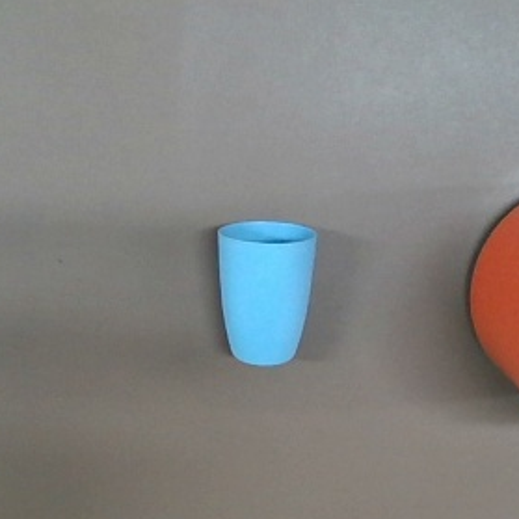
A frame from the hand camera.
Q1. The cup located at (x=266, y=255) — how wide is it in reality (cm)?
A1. around 7.0 cm

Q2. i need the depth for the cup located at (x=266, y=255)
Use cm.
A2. around 54.7 cm

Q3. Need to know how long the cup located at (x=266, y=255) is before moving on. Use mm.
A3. around 120 mm

